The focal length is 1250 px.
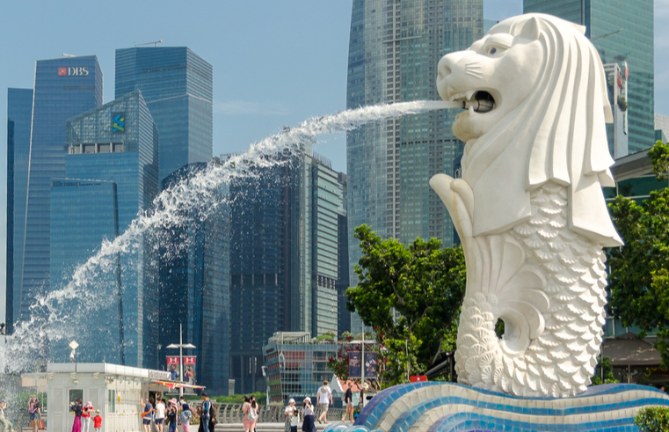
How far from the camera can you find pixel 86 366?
114 ft

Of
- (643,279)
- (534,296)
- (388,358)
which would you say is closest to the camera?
(534,296)

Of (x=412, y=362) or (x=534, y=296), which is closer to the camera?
(x=534, y=296)

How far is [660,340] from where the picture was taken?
34.4 m

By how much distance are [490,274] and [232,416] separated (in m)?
41.3

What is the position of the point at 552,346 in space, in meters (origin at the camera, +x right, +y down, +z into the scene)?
(2.94, 1.75, 16.90)

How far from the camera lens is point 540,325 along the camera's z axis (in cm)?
1696

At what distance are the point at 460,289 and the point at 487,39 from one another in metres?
23.8

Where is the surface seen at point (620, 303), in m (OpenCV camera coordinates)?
(8.14, 2.49, 35.61)

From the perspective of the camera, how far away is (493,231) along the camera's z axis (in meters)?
17.3

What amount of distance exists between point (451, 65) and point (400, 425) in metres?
5.22

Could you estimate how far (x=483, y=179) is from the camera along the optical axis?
57.3ft

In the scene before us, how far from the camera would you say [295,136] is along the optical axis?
93.1 ft

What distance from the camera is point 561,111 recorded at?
17.3m

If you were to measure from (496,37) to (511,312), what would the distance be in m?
3.90

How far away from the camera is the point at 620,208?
3591cm

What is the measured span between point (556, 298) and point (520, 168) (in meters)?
1.84

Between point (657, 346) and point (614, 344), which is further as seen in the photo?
point (614, 344)

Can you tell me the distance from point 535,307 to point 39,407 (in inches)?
1048

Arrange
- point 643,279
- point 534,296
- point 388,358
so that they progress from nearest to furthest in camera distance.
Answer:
1. point 534,296
2. point 643,279
3. point 388,358

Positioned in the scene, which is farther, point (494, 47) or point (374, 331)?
point (374, 331)

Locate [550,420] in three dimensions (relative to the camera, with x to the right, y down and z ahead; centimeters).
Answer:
(275, 258, 1596)

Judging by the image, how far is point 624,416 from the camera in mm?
15886
